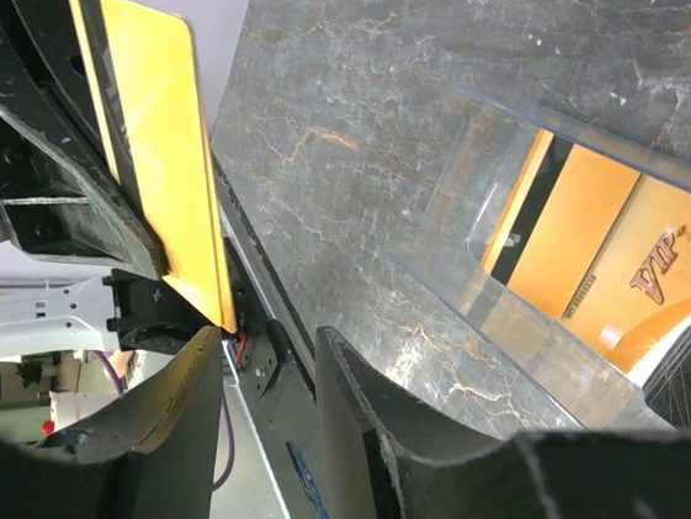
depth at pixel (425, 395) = 36.6 centimetres
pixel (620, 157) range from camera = 26.0 centimetres
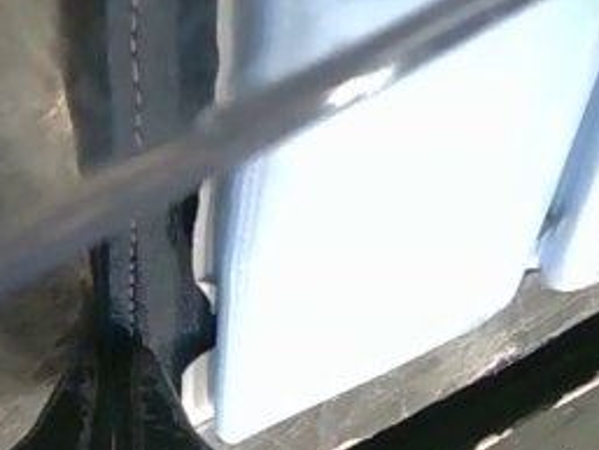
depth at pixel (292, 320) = 15.2 centimetres
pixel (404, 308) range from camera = 16.8 centimetres
